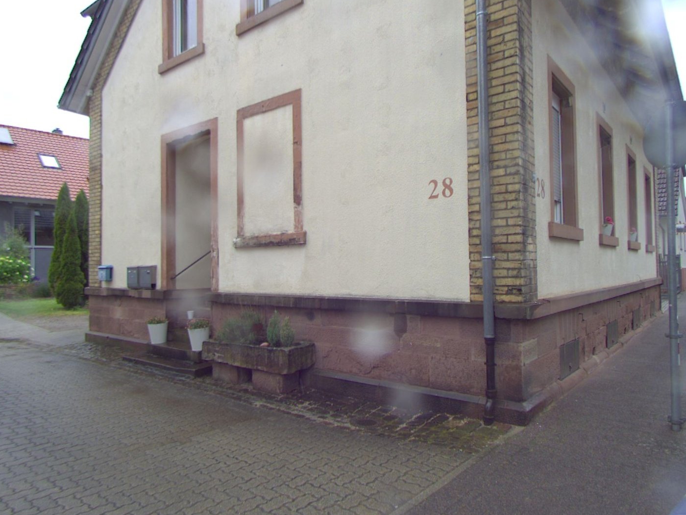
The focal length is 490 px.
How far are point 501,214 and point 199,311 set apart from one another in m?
5.95

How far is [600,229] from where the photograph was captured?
779cm

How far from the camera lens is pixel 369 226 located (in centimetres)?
591

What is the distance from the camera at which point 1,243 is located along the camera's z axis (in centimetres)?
2172

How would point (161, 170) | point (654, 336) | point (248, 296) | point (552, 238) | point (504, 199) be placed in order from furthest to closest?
point (654, 336) > point (161, 170) > point (248, 296) > point (552, 238) > point (504, 199)

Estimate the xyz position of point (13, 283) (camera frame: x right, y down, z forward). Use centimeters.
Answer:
(-1469, 111, 2081)

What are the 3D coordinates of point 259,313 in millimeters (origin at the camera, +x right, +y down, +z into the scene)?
(-1186, 753, 6800)

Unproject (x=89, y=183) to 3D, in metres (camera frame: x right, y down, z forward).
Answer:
(-5.57, -1.56, 10.35)

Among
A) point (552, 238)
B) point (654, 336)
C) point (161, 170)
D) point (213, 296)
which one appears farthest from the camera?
point (654, 336)

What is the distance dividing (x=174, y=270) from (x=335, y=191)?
156 inches

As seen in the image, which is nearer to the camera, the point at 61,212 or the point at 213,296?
the point at 213,296

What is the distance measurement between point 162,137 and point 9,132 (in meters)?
27.0

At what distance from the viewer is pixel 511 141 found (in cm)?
485

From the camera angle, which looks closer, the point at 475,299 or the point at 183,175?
the point at 475,299

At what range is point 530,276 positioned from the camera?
16.1ft

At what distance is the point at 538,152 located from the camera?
540 cm

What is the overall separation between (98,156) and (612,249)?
10.0 metres

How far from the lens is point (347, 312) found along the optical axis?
6.06m

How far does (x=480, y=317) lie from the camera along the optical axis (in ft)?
16.5

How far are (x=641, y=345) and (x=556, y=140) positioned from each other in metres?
4.39

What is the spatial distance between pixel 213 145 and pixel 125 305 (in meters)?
3.83

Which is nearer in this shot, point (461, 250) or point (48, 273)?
point (461, 250)

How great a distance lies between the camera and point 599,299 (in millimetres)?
7371
